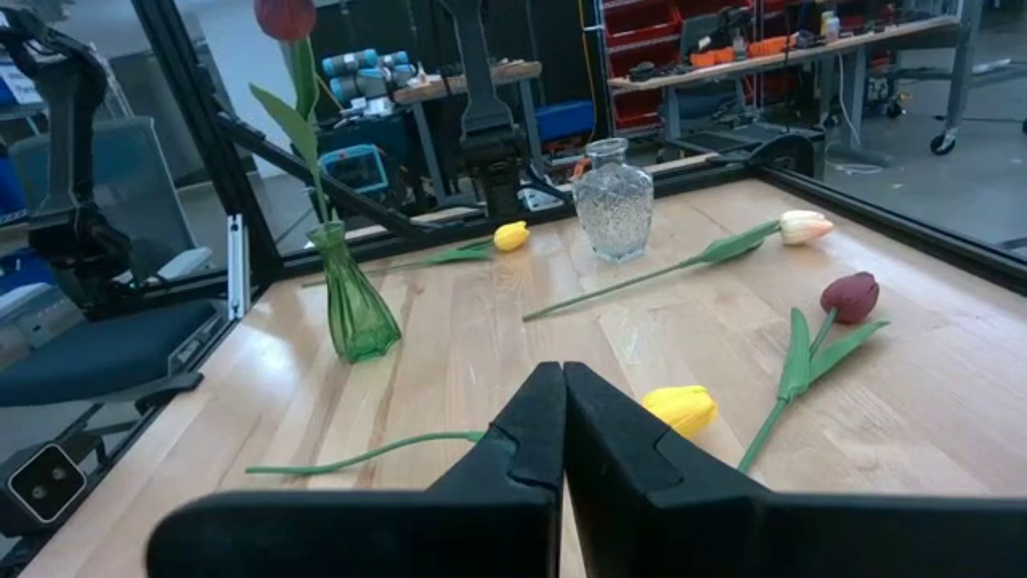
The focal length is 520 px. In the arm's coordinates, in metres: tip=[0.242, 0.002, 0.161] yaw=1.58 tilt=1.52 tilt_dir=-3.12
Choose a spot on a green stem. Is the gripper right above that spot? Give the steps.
Green stem: at (305, 471)
Going straight down, the gripper lands: below the image
Gap right in the image ≈ -0.201 m
Gap up in the image ≈ 0.191 m
Image right, in the arm's axes = (cos(yaw), sin(yaw)) = (cos(1.58), sin(1.58)) = (-0.009, 1.000)
Image up, in the arm's axes = (-sin(yaw), cos(yaw)) = (-1.000, -0.009)
Move = gap right × image right + gap up × image up = -0.201 × (-0.009, 1.000) + 0.191 × (-1.000, -0.009) = (-0.189, -0.203) m
Target = tip + move = (0.242, 0.002) + (-0.189, -0.203) = (0.053, -0.201) m
Length of the move = √((-0.189)² + (-0.203)²) = 0.277 m
Lined up (within 0.02 m)? 0.277 ≥ 0.02, so no
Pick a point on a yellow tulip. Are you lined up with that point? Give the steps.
Yellow tulip: at (682, 407)
Going straight down, the gripper lands: below the image
Gap right in the image ≈ 0.058 m
Gap up in the image ≈ 0.158 m
Image right, in the arm's axes = (cos(yaw), sin(yaw)) = (cos(1.58), sin(1.58)) = (-0.009, 1.000)
Image up, in the arm's axes = (-sin(yaw), cos(yaw)) = (-1.000, -0.009)
Move = gap right × image right + gap up × image up = 0.058 × (-0.009, 1.000) + 0.158 × (-1.000, -0.009) = (-0.159, 0.057) m
Target = tip + move = (0.242, 0.002) + (-0.159, 0.057) = (0.083, 0.059) m
Length of the move = √((-0.159)² + 0.057²) = 0.169 m
Lined up (within 0.02 m)? 0.169 ≥ 0.02, so no
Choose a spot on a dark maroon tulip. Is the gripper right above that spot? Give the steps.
Dark maroon tulip: at (851, 294)
Going straight down, the gripper lands: below the image
Gap right in the image ≈ 0.213 m
Gap up in the image ≈ 0.261 m
Image right, in the arm's axes = (cos(yaw), sin(yaw)) = (cos(1.58), sin(1.58)) = (-0.009, 1.000)
Image up, in the arm's axes = (-sin(yaw), cos(yaw)) = (-1.000, -0.009)
Move = gap right × image right + gap up × image up = 0.213 × (-0.009, 1.000) + 0.261 × (-1.000, -0.009) = (-0.263, 0.211) m
Target = tip + move = (0.242, 0.002) + (-0.263, 0.211) = (-0.021, 0.213) m
Length of the move = √((-0.263)² + 0.211²) = 0.337 m
Lined up (within 0.02 m)? 0.337 ≥ 0.02, so no
